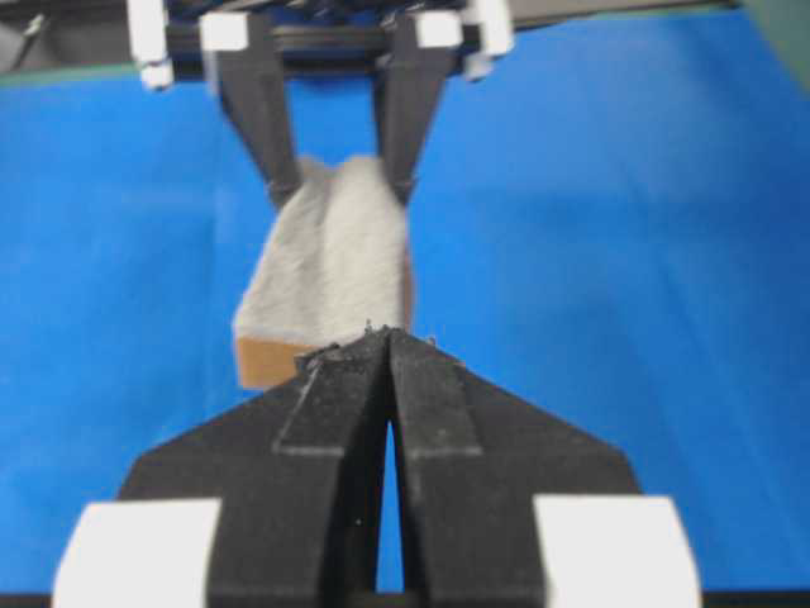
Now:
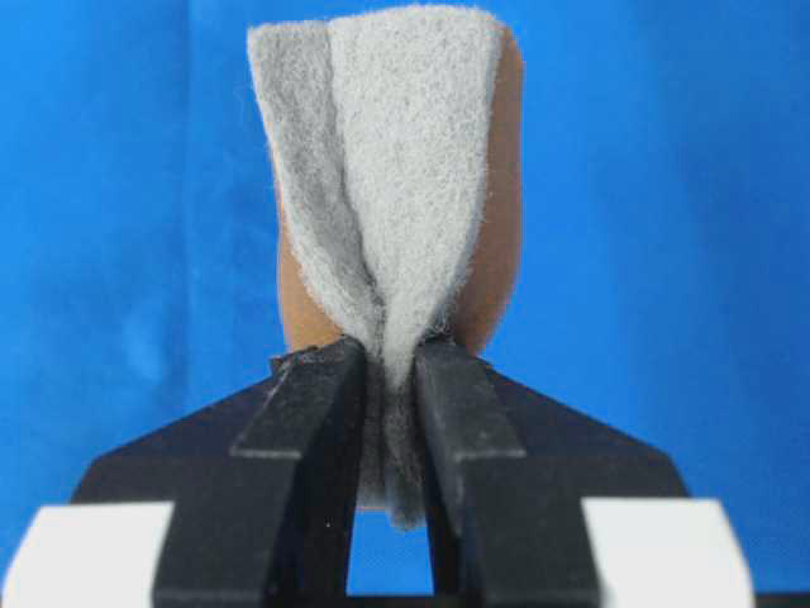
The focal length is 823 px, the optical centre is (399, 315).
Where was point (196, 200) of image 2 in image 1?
[212, 354]
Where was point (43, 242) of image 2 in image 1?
[96, 385]
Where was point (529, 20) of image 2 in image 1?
[456, 238]
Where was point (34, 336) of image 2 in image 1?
[84, 447]
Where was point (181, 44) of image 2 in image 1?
[207, 258]
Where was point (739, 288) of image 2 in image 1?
[610, 399]
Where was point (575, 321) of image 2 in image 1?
hidden
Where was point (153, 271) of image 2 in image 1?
[177, 401]
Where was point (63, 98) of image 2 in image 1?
[119, 293]
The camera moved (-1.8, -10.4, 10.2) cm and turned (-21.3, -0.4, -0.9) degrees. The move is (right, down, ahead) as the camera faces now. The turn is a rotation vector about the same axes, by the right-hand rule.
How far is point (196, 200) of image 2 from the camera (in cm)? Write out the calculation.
Same point in image 1: (212, 354)
Lens distortion: small
Without the rotation = (212, 354) rotated by (21.3, 0.4, 0.9) degrees = (210, 35)
Disparity in y = 35 − 200 = -165 px
Pixels from centre = 35 − 315 = -280 px
Depth = (focal length × move down − pixels from centre × move ahead) ÷ disparity = (823 × (-10.4) − (-280) × 10.2) ÷ (-165) = (-8559.2 − (-2856)) ÷ (-165) = -5703.2 ÷ (-165) = 34.6 cm
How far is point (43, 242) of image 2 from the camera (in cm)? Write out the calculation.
Same point in image 1: (96, 385)
Lens distortion: small
Without the rotation = (96, 385) rotated by (21.3, 0.4, 0.9) degrees = (92, 67)
Disparity in y = 67 − 242 = -175 px
Pixels from centre = 67 − 315 = -248 px
Depth = (focal length × move down − pixels from centre × move ahead) ÷ disparity = (823 × (-10.4) − (-248) × 10.2) ÷ (-175) = (-8559.2 − (-2529.6)) ÷ (-175) = -6029.6 ÷ (-175) = 34.5 cm
